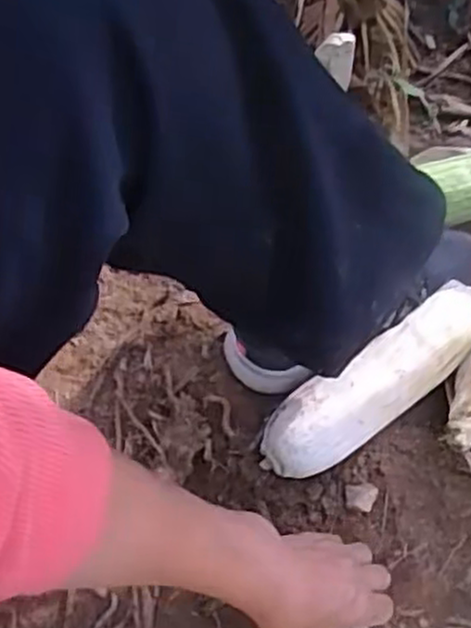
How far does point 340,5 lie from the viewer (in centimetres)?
74.6

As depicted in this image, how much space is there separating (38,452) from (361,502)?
338 millimetres

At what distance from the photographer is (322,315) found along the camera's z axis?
17.12 inches

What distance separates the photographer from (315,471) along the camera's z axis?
572 mm

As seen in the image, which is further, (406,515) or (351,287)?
(406,515)

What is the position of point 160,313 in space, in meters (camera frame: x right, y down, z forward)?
(-0.065, 0.001, 0.657)

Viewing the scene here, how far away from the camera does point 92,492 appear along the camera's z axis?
0.319 meters

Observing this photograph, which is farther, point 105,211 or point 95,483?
point 95,483

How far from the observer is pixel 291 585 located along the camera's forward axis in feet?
1.395

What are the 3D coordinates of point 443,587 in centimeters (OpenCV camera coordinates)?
(16.8, 22.2, 56.7)

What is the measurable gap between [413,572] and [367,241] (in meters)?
0.282

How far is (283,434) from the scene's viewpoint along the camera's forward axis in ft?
1.841

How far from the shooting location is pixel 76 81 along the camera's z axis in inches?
9.25

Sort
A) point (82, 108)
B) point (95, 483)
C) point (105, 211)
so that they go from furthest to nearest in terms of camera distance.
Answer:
point (95, 483), point (105, 211), point (82, 108)

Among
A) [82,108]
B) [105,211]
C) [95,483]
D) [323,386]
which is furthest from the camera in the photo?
[323,386]

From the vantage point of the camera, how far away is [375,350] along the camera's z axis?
1.863ft

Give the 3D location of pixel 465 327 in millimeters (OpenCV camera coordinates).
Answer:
(186, 11, 579)

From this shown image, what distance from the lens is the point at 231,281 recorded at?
0.417 meters

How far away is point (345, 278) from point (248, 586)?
0.187m

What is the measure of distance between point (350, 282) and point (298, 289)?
0.120 ft

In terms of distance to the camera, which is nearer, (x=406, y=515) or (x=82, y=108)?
(x=82, y=108)

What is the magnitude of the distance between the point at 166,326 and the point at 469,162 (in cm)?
30.6

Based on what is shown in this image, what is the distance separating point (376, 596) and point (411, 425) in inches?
6.02
